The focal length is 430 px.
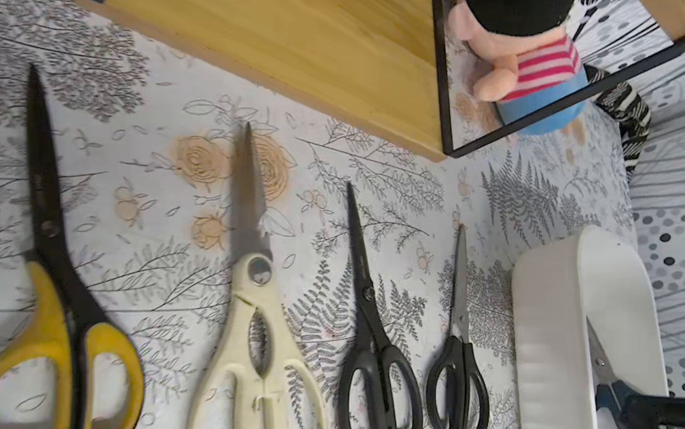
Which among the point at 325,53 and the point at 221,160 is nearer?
the point at 221,160

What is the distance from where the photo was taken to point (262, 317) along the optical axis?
0.24 metres

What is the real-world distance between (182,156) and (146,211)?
0.124ft

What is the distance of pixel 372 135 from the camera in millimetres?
352

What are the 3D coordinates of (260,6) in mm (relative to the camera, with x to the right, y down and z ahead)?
(-54, -122, 289)

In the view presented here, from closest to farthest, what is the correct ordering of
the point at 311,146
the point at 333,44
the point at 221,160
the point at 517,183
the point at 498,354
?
the point at 221,160
the point at 311,146
the point at 333,44
the point at 498,354
the point at 517,183

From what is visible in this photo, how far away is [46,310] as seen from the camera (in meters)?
0.16

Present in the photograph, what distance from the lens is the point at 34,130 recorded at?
0.607ft

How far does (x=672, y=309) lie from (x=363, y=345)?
63.8 cm

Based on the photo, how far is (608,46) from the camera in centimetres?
64.9

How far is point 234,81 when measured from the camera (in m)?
0.27

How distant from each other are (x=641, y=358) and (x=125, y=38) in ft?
1.73

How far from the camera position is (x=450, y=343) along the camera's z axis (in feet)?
1.14

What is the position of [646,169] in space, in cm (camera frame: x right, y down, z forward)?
(47.8, -6.1, 78.9)

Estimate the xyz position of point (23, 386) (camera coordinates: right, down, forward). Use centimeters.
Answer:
(-13.3, 6.7, 15.9)

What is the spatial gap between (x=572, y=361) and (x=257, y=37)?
0.33 m

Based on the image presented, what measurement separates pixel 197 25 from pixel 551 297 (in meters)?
0.35

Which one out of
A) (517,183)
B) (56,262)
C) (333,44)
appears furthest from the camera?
(517,183)

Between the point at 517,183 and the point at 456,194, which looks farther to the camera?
the point at 517,183

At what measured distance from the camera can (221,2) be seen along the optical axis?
0.27m

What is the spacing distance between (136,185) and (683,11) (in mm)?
295

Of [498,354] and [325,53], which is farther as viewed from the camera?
[498,354]

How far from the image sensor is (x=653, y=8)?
0.856 feet
